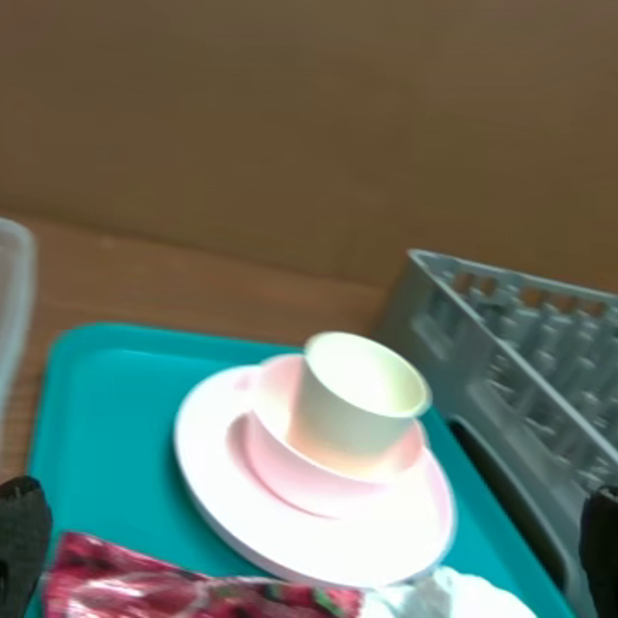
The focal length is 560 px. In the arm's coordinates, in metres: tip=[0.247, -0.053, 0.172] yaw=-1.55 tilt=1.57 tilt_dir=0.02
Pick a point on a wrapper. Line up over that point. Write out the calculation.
Wrapper: at (179, 582)
Going straight down, the gripper lands: below the picture
Offset right in the picture ≈ -0.006 m
Offset up in the picture ≈ 0.095 m
Picture right, in the arm's axes = (cos(yaw), sin(yaw)) = (cos(-1.55), sin(-1.55)) = (0.021, -1.000)
Picture up, in the arm's axes = (-sin(yaw), cos(yaw)) = (1.000, 0.021)
Move = offset right × picture right + offset up × picture up = -0.006 × (0.021, -1.000) + 0.095 × (1.000, 0.021) = (0.095, 0.008) m
New position = tip + move = (0.247, -0.053) + (0.095, 0.008) = (0.342, -0.045) m
Distance to move = √(0.095² + 0.008²) = 0.095 m
Already lined up (within 0.02 m)? 0.095 ≥ 0.02, so no
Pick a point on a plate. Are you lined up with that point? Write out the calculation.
Plate: at (316, 526)
Going straight down, the gripper lands: below the picture
Offset right in the picture ≈ 0.064 m
Offset up in the picture ≈ 0.164 m
Picture right, in the arm's axes = (cos(yaw), sin(yaw)) = (cos(-1.55), sin(-1.55)) = (0.021, -1.000)
Picture up, in the arm's axes = (-sin(yaw), cos(yaw)) = (1.000, 0.021)
Move = offset right × picture right + offset up × picture up = 0.064 × (0.021, -1.000) + 0.164 × (1.000, 0.021) = (0.165, -0.061) m
New position = tip + move = (0.247, -0.053) + (0.165, -0.061) = (0.412, -0.114) m
Distance to move = √(0.165² + (-0.061)²) = 0.176 m
Lined up (within 0.02 m)? 0.176 ≥ 0.02, so no
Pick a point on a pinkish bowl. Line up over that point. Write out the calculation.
Pinkish bowl: at (280, 467)
Going straight down, the gripper lands: below the picture
Offset right in the picture ≈ 0.034 m
Offset up in the picture ≈ 0.176 m
Picture right, in the arm's axes = (cos(yaw), sin(yaw)) = (cos(-1.55), sin(-1.55)) = (0.021, -1.000)
Picture up, in the arm's axes = (-sin(yaw), cos(yaw)) = (1.000, 0.021)
Move = offset right × picture right + offset up × picture up = 0.034 × (0.021, -1.000) + 0.176 × (1.000, 0.021) = (0.177, -0.030) m
New position = tip + move = (0.247, -0.053) + (0.177, -0.030) = (0.424, -0.083) m
Distance to move = √(0.177² + (-0.030)²) = 0.180 m
Already lined up (within 0.02 m)? 0.180 ≥ 0.02, so no
